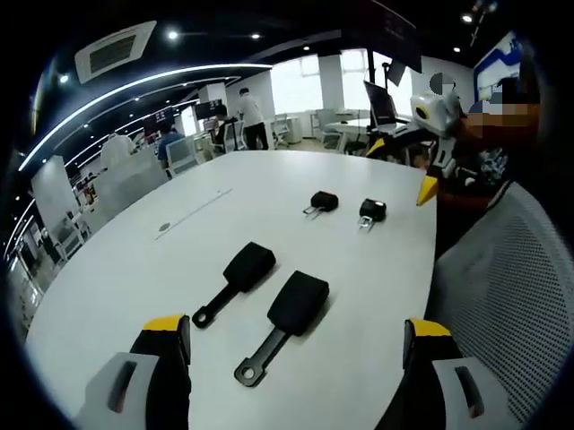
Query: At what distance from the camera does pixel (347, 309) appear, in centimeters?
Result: 21.2 cm
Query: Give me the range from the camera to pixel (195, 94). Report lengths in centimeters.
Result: 436.3 cm
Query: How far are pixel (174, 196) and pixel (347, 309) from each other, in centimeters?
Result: 63.7 cm
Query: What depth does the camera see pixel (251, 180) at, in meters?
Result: 0.568 m
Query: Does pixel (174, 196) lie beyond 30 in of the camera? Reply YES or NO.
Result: NO
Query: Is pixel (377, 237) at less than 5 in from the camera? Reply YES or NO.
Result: NO
